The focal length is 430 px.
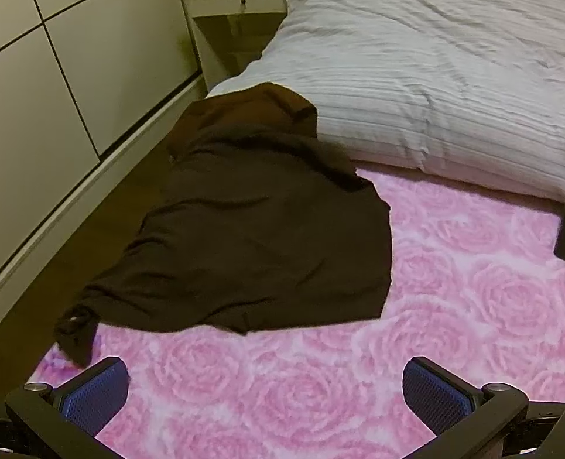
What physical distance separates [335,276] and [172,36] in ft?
5.017

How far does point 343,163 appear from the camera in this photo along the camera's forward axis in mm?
656

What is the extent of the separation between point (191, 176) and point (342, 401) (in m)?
0.426

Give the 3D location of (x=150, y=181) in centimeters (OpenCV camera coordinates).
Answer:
(-49.4, -18.5, 159.6)

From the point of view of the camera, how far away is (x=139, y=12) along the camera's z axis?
4.920ft

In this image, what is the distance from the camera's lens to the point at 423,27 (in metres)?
0.852

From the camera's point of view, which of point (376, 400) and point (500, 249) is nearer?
point (376, 400)

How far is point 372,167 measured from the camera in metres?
0.730

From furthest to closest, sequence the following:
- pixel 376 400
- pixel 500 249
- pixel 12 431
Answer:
pixel 500 249 > pixel 376 400 > pixel 12 431

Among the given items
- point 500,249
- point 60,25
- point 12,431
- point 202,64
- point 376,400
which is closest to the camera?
point 12,431

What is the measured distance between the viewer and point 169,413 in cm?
46.3

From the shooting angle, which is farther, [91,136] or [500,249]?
[91,136]

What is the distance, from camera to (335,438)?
0.414 m

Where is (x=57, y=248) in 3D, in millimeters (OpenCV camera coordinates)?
(-780, 60, 1380)

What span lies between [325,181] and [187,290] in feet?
0.857

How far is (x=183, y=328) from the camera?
1.777ft

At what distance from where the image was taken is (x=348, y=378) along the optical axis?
46.4cm

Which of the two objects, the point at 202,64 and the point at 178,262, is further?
the point at 202,64

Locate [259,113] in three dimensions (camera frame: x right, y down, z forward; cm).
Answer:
(-3.9, -19.8, 73.4)

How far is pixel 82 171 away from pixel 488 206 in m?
1.327

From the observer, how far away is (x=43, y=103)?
1.230 metres

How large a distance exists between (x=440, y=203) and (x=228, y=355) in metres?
0.391

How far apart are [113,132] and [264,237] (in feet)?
3.885
